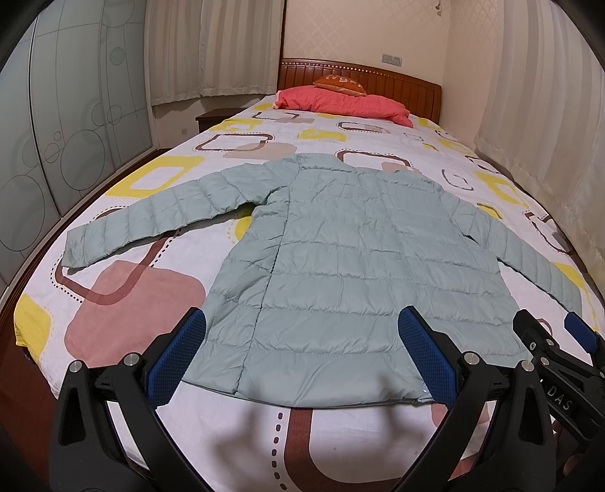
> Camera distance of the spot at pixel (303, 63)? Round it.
I'd say 5 feet.
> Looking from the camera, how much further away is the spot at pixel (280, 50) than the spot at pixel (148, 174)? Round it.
Approximately 3 feet.
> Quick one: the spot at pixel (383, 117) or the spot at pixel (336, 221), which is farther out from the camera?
The more distant is the spot at pixel (383, 117).
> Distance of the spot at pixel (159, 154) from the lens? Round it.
About 7 feet.
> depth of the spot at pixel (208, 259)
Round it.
About 1 foot.
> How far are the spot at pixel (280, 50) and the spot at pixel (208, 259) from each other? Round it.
They're about 6 feet apart.
